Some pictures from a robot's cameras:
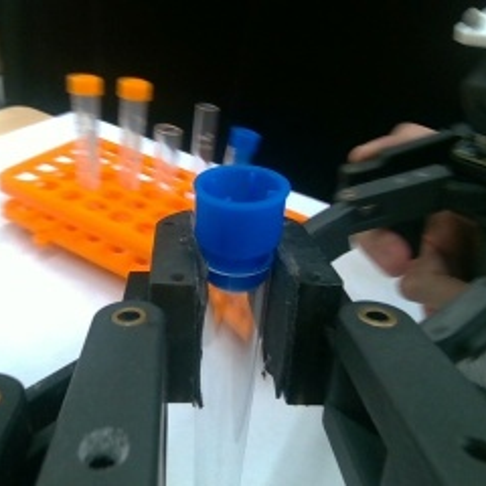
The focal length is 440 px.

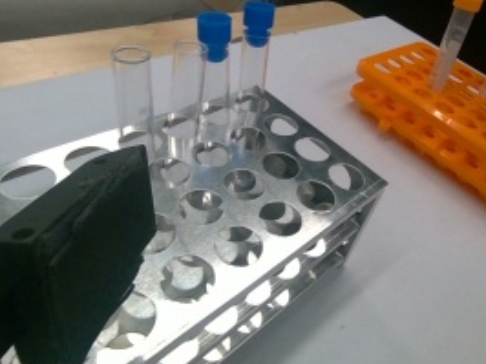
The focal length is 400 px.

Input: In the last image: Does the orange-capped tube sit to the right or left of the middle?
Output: Right.
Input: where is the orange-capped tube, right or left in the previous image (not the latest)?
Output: Left.
